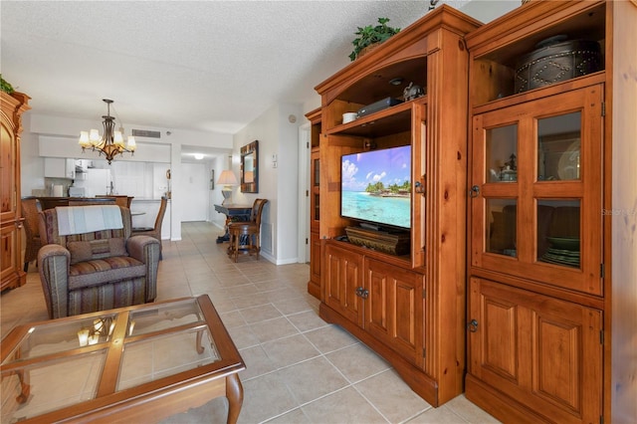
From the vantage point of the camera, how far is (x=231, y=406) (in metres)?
1.23

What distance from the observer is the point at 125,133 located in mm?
6176

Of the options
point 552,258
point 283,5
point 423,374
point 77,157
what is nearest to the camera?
point 552,258

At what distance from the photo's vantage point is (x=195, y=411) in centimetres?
150

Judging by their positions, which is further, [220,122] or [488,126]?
[220,122]

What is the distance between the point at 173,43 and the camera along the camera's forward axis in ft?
9.10

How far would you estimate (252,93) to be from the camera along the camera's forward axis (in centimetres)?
420

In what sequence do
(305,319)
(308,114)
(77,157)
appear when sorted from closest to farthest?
(305,319) → (308,114) → (77,157)

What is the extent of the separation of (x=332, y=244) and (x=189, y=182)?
9.30 m

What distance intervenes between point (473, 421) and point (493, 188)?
3.85ft

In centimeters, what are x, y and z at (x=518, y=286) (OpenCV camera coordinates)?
(96, 36, 142)

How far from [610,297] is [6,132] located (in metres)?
5.11

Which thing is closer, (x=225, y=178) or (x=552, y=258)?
(x=552, y=258)

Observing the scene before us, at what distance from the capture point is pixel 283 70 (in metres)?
3.38

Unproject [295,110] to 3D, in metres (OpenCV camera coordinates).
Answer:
(-0.38, -1.62, 4.72)

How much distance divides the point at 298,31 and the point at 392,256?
2074mm

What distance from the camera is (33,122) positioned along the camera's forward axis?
5371 millimetres

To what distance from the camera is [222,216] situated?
29.7 feet

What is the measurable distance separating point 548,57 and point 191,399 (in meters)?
2.14

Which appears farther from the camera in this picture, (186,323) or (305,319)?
(305,319)

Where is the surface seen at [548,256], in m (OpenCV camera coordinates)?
(1.05, 0.20, 1.33)

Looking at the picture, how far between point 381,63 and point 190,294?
9.74 ft

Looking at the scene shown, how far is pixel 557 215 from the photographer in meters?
1.32
